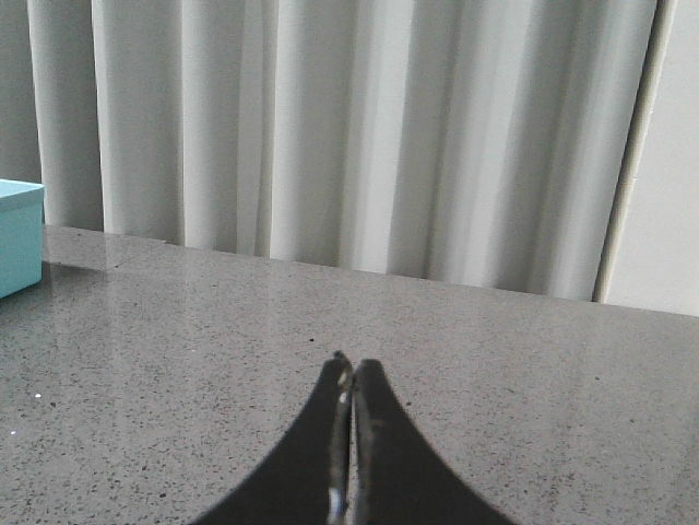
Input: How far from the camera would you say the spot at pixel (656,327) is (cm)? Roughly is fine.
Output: 60 centimeters
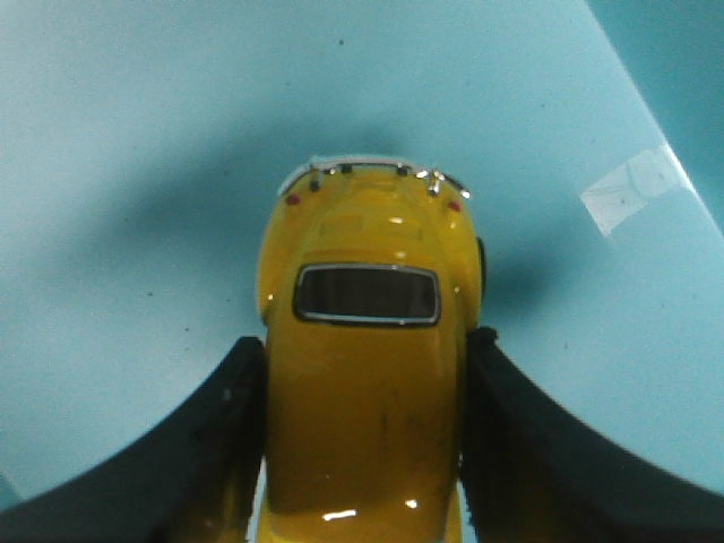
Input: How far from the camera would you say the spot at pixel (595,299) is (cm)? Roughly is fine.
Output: 16 centimeters
